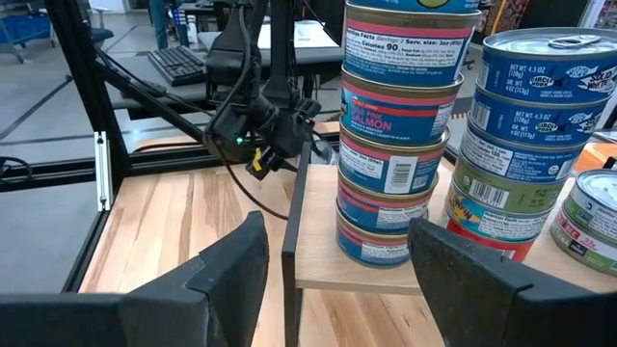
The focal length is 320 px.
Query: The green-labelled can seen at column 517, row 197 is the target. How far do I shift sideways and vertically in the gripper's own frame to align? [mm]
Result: It's 149 millimetres to the right and 46 millimetres down.
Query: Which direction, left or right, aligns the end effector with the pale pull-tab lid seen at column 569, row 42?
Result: Confirmed: right.
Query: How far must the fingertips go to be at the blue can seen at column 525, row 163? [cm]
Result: Around 19.0 centimetres, I'd say.
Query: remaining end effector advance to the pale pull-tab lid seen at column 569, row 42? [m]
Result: Approx. 0.124 metres.
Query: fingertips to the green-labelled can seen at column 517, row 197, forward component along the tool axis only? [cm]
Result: 12.8 centimetres forward.
